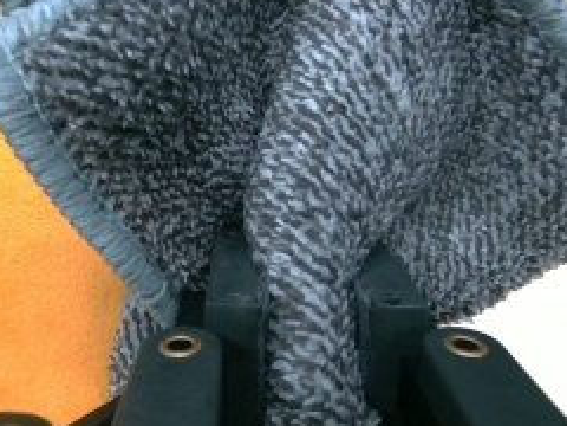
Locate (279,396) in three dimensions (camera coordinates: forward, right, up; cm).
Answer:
(7.5, -0.1, -2.7)

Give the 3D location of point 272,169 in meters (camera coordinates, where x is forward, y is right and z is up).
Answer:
(0.085, -0.002, 0.007)

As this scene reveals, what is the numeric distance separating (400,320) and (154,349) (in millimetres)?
36

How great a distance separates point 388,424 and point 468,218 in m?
0.041

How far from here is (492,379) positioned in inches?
2.55

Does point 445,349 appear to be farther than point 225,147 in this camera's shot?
No

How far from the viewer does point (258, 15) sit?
9.1cm

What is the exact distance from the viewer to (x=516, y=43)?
91 mm

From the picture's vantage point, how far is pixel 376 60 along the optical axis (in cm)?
8.8

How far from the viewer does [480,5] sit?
0.093m

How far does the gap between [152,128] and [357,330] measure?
0.153 ft

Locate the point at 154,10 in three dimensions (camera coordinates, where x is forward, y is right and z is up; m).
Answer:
(0.081, -0.021, 0.032)

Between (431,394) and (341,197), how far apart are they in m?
0.033

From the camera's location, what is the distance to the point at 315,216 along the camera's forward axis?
8.3cm

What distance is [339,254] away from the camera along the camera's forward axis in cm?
8.3

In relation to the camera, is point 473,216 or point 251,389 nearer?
point 251,389

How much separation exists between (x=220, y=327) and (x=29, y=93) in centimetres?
4.6

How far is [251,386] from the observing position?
0.074 m

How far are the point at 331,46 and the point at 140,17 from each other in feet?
0.103

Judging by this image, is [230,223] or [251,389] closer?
[251,389]

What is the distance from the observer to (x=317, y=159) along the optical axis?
8.5 centimetres
